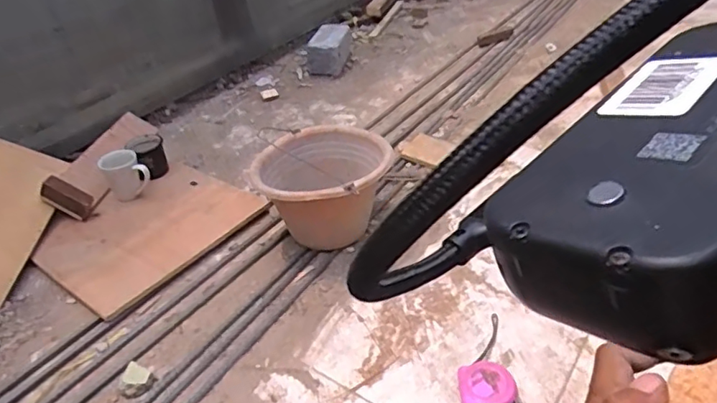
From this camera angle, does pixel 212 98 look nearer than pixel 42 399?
No

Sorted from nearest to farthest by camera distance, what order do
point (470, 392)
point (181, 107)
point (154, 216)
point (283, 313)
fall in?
1. point (470, 392)
2. point (283, 313)
3. point (154, 216)
4. point (181, 107)

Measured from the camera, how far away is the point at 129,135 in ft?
4.883

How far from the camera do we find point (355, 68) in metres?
1.868

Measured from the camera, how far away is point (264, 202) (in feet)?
4.079

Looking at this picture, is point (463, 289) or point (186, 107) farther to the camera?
point (186, 107)

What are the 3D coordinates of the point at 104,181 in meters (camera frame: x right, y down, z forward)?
(-0.577, -0.046, 1.228)

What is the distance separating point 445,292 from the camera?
3.254 ft

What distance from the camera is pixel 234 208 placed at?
3.955ft

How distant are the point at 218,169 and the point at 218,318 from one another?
562 mm

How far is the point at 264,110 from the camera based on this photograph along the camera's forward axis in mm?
1666

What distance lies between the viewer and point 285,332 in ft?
3.068

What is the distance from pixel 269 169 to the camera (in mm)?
1110

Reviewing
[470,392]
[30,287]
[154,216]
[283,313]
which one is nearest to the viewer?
[470,392]

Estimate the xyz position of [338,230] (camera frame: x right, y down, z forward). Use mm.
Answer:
(-41, 56, 1079)

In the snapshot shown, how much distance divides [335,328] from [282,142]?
0.411 m

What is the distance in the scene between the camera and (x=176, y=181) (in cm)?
133.5

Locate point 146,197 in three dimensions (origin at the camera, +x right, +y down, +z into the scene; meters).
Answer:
(-0.505, -0.009, 1.297)

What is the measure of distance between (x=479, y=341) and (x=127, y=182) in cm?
85.7

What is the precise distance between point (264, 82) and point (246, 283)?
935 mm

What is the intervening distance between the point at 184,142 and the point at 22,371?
0.805 metres

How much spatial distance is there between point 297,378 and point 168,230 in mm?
470
